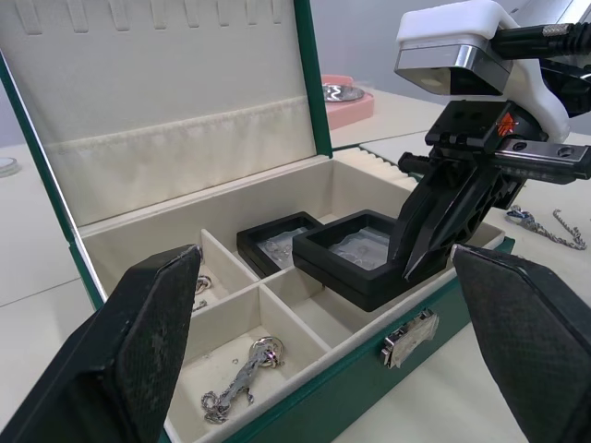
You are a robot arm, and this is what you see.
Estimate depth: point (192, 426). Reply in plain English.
Point (192, 426) appears at a camera distance of 0.18 meters.
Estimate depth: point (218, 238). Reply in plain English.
Point (218, 238) appears at a camera distance of 0.29 meters.
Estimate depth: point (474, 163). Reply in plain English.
Point (474, 163) appears at a camera distance of 0.19 meters.
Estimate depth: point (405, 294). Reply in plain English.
Point (405, 294) appears at a camera distance of 0.22 meters.
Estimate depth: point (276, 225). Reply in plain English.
Point (276, 225) appears at a camera distance of 0.31 meters.
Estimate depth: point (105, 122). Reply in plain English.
Point (105, 122) appears at a camera distance of 0.25 meters.
